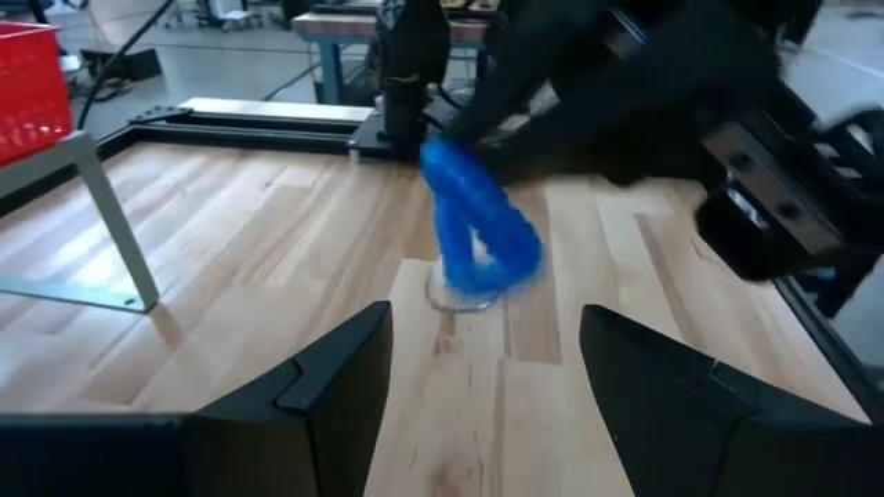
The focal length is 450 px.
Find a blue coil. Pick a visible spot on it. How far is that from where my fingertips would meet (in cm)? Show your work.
Where the fingertips would meet: at (486, 330), depth ≈ 11.0 cm
Blue coil: at (474, 209), depth ≈ 8.7 cm
Ahead = object depth − fingertip depth = 8.7 − 11.0 = -2.3 cm
Right of the fingertips ≈ -0.4 cm
Down from the fingertips ≈ -2.7 cm
Distance = √(ahead² + right² + down²) = √((-2.3)² + (-0.4)² + (-2.7)²) = 3.6 cm
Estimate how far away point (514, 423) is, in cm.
26.7
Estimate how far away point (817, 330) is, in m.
0.332
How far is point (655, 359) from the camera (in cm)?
7.5
